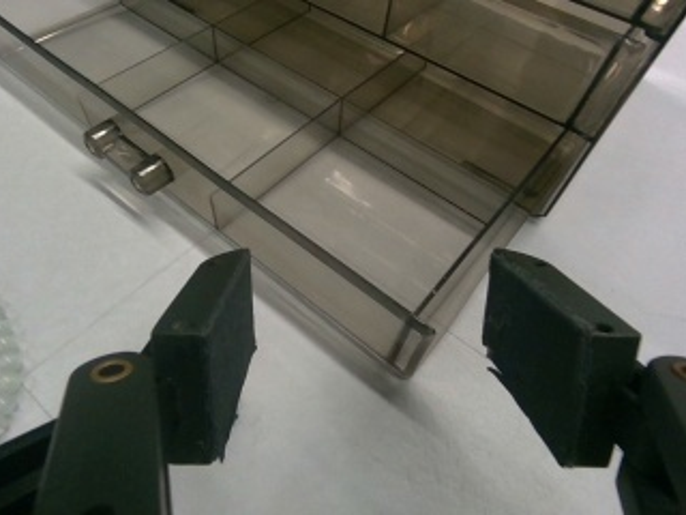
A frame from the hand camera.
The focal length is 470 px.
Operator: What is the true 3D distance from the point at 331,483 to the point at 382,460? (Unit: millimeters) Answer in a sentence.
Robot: The 3D distance between the point at 331,483 and the point at 382,460 comes to 15 mm.
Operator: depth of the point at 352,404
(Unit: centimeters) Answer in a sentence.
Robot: The estimated depth of the point at 352,404 from the camera is 13.0 cm.
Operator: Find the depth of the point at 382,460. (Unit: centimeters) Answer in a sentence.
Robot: The point at 382,460 sits 12.3 cm from the camera.
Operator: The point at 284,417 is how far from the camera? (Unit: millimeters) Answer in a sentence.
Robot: The point at 284,417 lies at roughly 126 mm from the camera.
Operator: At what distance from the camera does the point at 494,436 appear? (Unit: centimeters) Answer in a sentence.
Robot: Looking through the camera, the point at 494,436 is about 12.9 cm away.
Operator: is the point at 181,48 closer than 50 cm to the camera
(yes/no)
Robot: yes
